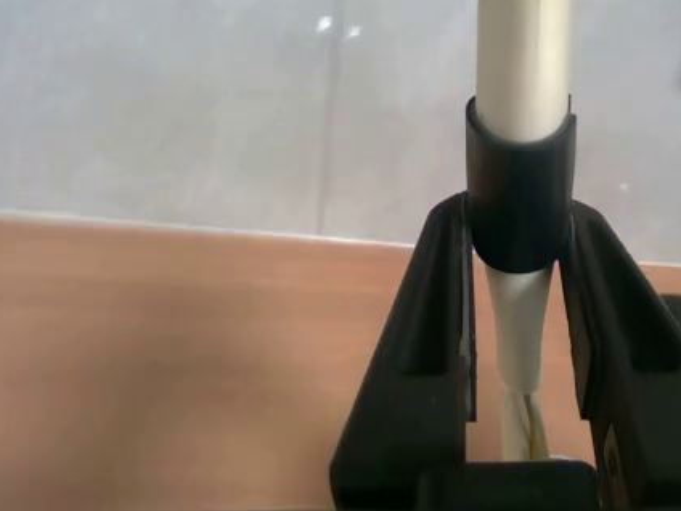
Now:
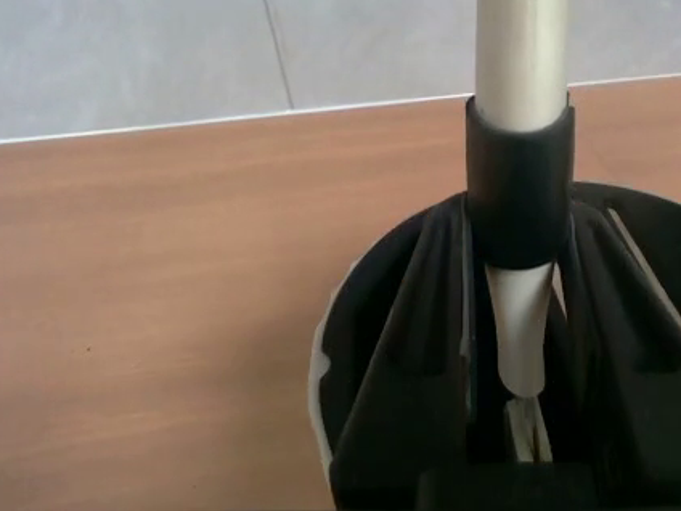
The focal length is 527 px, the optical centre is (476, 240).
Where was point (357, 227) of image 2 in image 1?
[364, 363]
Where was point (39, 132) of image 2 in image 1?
[96, 214]
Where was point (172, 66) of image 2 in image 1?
[231, 187]
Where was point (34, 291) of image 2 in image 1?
[95, 379]
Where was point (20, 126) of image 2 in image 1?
[82, 207]
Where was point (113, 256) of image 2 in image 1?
[163, 356]
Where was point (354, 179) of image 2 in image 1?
[364, 315]
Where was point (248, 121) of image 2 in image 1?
[280, 241]
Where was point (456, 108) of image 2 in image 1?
hidden
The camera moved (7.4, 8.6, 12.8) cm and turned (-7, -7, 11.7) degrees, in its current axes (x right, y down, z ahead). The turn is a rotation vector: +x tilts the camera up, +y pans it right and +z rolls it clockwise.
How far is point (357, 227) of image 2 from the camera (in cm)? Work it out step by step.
Match in image 1: (364, 363)
Lens distortion: small
With the camera's turn undone = (364, 363) rotated by (7, 7, -11.7) degrees = (451, 308)
Disparity in x = 451 − 357 = 94 px
Pixels from centre = 451 − 476 = -25 px
Depth = (focal length × move right − pixels from centre × move ahead) / disparity = (527 × 7.4 − (-25) × 12.8) / 94 = (3899.8 − (-320)) / 94 = 4219.8 / 94 = 44.9 cm
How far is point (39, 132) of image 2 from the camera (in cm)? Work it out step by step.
Match in image 1: (96, 214)
Lens distortion: small
With the camera's turn undone = (96, 214) rotated by (7, 7, -11.7) degrees = (181, 220)
Disparity in x = 181 − 39 = 142 px
Pixels from centre = 181 − 476 = -295 px
Depth = (focal length × move right − pixels from centre × move ahead) / disparity = (527 × 7.4 − (-295) × 12.8) / 142 = (3899.8 − (-3776)) / 142 = 7675.8 / 142 = 54.1 cm
